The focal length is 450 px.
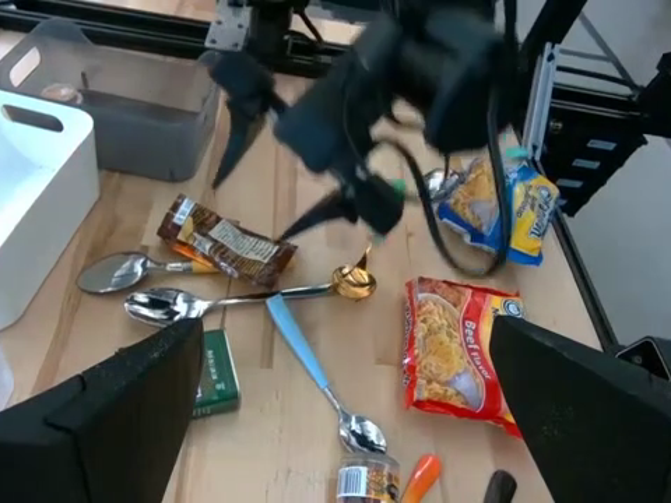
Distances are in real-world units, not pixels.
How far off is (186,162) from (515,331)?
0.423 m

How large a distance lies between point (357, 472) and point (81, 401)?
269 millimetres

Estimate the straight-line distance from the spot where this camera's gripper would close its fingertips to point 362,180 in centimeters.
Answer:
24.5

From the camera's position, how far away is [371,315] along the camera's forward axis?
0.421 m

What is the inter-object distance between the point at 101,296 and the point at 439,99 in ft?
1.011

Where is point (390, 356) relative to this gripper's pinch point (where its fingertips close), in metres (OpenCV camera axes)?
(0.044, 0.072, 0.288)

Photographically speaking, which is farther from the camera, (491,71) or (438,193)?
(438,193)

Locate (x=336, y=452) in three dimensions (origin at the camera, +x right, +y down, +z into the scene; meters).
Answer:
(0.000, 0.151, 0.339)

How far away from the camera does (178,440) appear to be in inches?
3.51

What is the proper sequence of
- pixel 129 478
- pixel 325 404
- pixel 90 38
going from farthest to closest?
pixel 90 38, pixel 325 404, pixel 129 478

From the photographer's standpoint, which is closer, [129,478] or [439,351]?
[129,478]

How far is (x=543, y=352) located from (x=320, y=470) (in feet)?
0.927

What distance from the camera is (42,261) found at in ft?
1.174

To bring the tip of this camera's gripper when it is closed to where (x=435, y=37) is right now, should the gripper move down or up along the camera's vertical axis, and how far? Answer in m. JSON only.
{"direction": "up", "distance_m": 0.153}

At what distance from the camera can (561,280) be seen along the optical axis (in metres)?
0.498

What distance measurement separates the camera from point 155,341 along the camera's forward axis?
0.286ft

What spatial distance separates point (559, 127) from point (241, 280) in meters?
0.568

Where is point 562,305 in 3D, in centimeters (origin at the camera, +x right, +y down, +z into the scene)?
(23.2, 5.5, 47.7)

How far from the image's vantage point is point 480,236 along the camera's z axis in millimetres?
486

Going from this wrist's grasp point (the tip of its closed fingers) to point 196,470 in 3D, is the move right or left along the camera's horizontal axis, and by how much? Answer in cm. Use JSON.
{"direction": "left", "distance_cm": 10.2}

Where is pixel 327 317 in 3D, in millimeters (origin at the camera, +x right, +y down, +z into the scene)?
(-8, 60, 409)

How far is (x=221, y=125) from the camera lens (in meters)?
0.543

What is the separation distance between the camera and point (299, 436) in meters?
0.340

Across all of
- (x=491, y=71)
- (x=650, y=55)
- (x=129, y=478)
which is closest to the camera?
(x=129, y=478)

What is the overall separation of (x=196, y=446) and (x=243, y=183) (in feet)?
0.901

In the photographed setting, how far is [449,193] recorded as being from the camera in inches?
20.38

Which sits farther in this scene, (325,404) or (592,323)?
(592,323)
